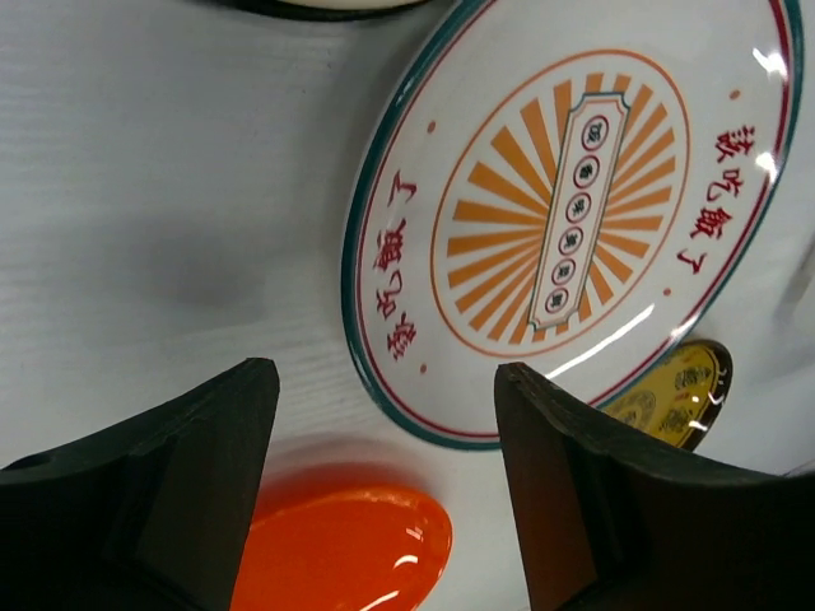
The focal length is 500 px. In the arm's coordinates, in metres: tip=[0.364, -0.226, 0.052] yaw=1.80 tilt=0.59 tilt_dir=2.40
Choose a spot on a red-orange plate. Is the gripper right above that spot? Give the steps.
Red-orange plate: at (344, 549)
Spot straight below the gripper: (365, 347)
Error right in the picture ≈ -0.010 m
Error up in the picture ≈ -0.122 m
Picture right, in the arm's axes = (cos(yaw), sin(yaw)) = (cos(1.80), sin(1.80)) = (-0.227, 0.974)
Picture up, in the arm's axes = (-sin(yaw), cos(yaw)) = (-0.974, -0.227)
Move = error right × picture right + error up × picture up = -0.010 × (-0.227, 0.974) + (-0.122) × (-0.974, -0.227) = (0.121, 0.018) m
Goal = tip + move = (0.364, -0.226) + (0.121, 0.018) = (0.485, -0.208) m
Length of the move = √(0.121² + 0.018²) = 0.122 m
Lined up (within 0.02 m)? 0.122 ≥ 0.02, so no
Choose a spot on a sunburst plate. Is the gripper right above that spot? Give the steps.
Sunburst plate: at (573, 218)
Spot straight below the gripper: (365, 347)
Error right in the picture ≈ 0.094 m
Error up in the picture ≈ 0.022 m
Picture right, in the arm's axes = (cos(yaw), sin(yaw)) = (cos(1.80), sin(1.80)) = (-0.227, 0.974)
Picture up, in the arm's axes = (-sin(yaw), cos(yaw)) = (-0.974, -0.227)
Move = error right × picture right + error up × picture up = 0.094 × (-0.227, 0.974) + 0.022 × (-0.974, -0.227) = (-0.043, 0.087) m
Goal = tip + move = (0.364, -0.226) + (-0.043, 0.087) = (0.321, -0.139) m
Length of the move = √((-0.043)² + 0.087²) = 0.097 m
Lined up (within 0.02 m)? 0.097 ≥ 0.02, so no
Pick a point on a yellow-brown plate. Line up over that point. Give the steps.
Yellow-brown plate: at (675, 382)
Spot straight below the gripper: (365, 347)
Error right in the picture ≈ 0.210 m
Error up in the picture ≈ -0.104 m
Picture right, in the arm's axes = (cos(yaw), sin(yaw)) = (cos(1.80), sin(1.80)) = (-0.227, 0.974)
Picture up, in the arm's axes = (-sin(yaw), cos(yaw)) = (-0.974, -0.227)
Move = error right × picture right + error up × picture up = 0.210 × (-0.227, 0.974) + (-0.104) × (-0.974, -0.227) = (0.054, 0.228) m
Goal = tip + move = (0.364, -0.226) + (0.054, 0.228) = (0.418, 0.002) m
Length of the move = √(0.054² + 0.228²) = 0.234 m
Lined up already (within 0.02 m)? 0.234 ≥ 0.02, so no
